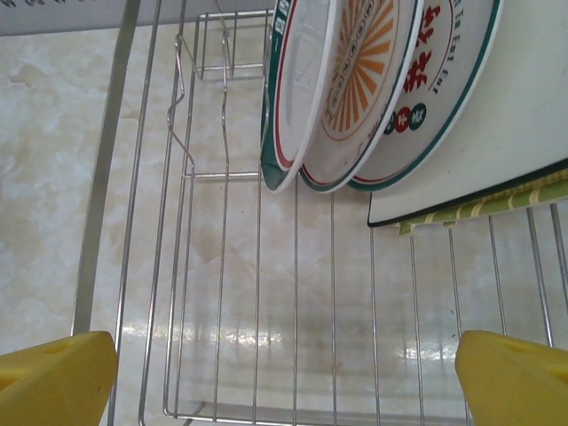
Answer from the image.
fingertips to the dish rack at 348,314: 20.5 centimeters.
forward gap from the gripper tips along the gripper's pointing direction to the round plate at 456,33: 14.4 centimeters.
offset from gripper axis to the round plate at 456,33: 9.4 centimeters to the right and 8.1 centimeters up.
